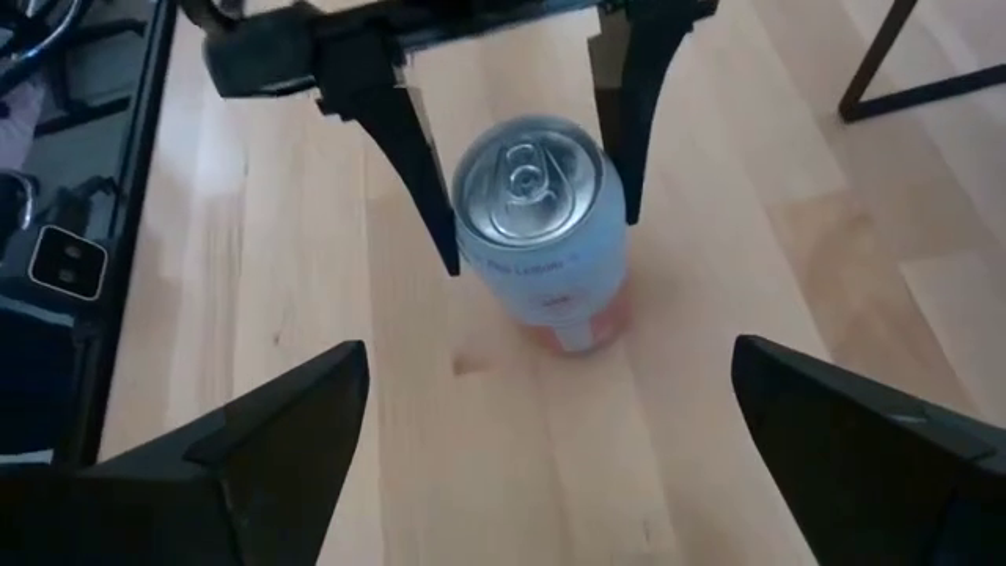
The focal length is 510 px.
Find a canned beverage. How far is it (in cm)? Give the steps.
Position in the image: (539, 198)
Edge pixels: (458, 235), (625, 233)
Span in the image = √((625 − 458)² + (235 − 233)²) = 167 px
Actual span ≈ 6.0 cm
Distance = focal length × actual span ÷ span in the image = 510 × 6.0 ÷ 167 = 18.3 cm
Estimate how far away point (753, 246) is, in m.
0.277
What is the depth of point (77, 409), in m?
0.328
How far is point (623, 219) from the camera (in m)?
0.185
